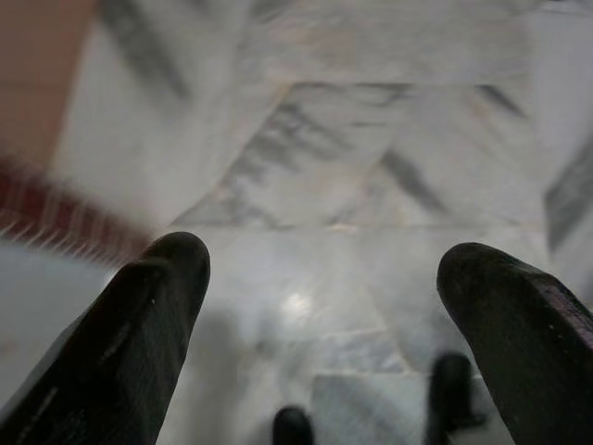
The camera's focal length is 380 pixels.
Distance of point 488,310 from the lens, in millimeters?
I'd estimate 81 mm.

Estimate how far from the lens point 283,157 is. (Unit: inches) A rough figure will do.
29 in, roughly.

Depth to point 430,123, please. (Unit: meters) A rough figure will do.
Looks like 0.81 m.

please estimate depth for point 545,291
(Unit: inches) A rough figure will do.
3 in, roughly.

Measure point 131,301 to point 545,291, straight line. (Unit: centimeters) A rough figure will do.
I'd say 7 cm.

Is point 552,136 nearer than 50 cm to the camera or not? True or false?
false

